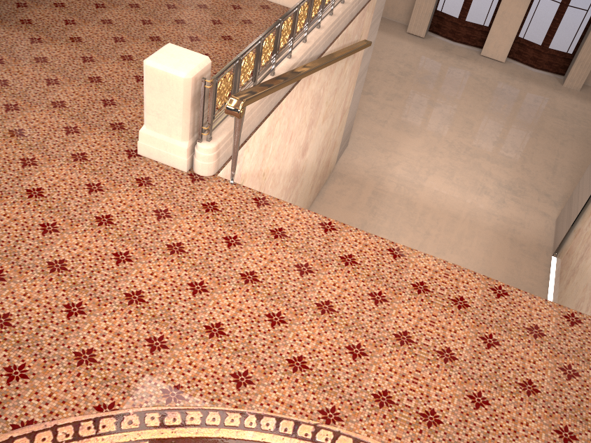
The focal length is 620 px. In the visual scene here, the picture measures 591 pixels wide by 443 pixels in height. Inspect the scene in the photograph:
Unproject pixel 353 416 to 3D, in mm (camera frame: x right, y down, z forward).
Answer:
(344, 1148, 3527)

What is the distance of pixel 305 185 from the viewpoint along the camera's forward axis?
8.87 m

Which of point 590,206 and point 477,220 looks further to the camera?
point 477,220

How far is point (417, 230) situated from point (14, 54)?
6232 mm

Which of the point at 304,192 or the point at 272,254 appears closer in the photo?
the point at 272,254

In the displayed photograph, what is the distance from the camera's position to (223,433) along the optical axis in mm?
3318

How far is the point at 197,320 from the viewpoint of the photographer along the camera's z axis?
3.90 m

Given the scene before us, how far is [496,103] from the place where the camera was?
544 inches

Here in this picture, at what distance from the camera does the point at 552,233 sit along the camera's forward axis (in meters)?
10.5

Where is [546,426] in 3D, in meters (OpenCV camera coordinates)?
(1.57, 1.27, 3.70)

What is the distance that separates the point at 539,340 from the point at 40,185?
12.4 ft

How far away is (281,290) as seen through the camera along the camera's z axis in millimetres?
4222

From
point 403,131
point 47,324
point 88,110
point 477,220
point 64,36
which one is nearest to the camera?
point 47,324

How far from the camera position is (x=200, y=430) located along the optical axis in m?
3.31

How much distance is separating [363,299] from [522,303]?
1248 mm

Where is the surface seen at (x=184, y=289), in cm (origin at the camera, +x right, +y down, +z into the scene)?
(-74, 45, 409)

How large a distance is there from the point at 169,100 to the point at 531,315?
312cm

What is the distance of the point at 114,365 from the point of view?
354 centimetres

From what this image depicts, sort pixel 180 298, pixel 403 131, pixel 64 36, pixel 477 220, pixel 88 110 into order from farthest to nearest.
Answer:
pixel 403 131
pixel 477 220
pixel 64 36
pixel 88 110
pixel 180 298

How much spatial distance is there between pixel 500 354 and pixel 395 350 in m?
0.75

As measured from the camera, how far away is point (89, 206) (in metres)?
4.56

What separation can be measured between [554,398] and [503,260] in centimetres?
603

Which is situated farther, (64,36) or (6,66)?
(64,36)
